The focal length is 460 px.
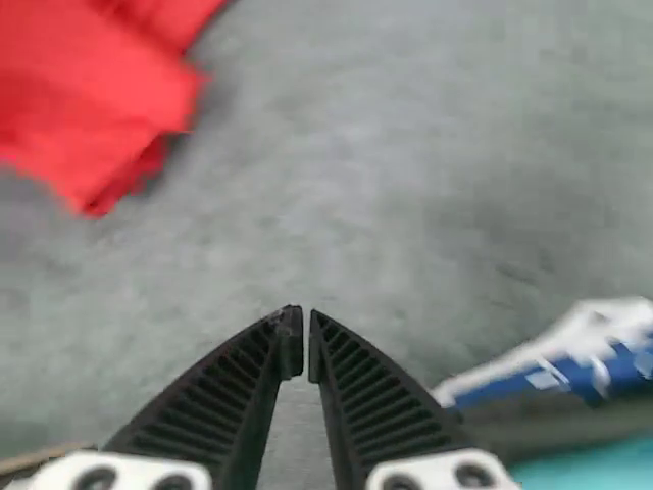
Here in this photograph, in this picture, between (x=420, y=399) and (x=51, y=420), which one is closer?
(x=420, y=399)

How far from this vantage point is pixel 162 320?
251 millimetres

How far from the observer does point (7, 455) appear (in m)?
0.261

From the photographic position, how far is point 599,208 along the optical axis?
0.860ft

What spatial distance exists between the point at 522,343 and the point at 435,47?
6.96 inches

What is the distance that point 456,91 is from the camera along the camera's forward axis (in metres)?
0.239

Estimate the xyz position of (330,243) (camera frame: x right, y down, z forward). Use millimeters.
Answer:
(-4, -1, 250)

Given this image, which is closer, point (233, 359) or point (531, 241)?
point (233, 359)

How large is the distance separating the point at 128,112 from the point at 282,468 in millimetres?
219

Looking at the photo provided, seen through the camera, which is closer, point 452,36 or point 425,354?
point 452,36

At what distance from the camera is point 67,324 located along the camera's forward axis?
0.245 metres

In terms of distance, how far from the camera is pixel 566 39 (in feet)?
0.785

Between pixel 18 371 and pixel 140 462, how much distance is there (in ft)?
0.751

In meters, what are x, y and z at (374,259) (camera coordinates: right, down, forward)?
(0.021, 0.008, 0.255)

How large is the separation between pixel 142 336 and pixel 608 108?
282 millimetres

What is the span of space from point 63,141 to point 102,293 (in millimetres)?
79

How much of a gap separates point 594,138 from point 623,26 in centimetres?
5.9

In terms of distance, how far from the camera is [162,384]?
10.25 inches

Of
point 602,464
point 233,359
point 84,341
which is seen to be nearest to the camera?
point 233,359

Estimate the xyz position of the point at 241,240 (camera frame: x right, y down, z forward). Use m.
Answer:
(-0.051, -0.003, 0.244)

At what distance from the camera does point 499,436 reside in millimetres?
217

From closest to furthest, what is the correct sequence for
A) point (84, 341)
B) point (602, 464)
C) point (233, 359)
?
point (233, 359) → point (602, 464) → point (84, 341)

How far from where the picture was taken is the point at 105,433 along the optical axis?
26.4cm
